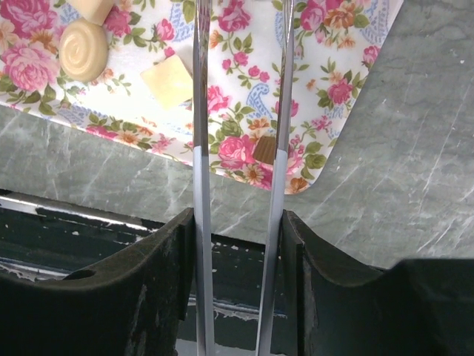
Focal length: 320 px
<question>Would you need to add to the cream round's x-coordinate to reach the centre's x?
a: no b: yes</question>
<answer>b: yes</answer>
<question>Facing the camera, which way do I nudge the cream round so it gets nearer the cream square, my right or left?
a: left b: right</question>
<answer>a: left</answer>
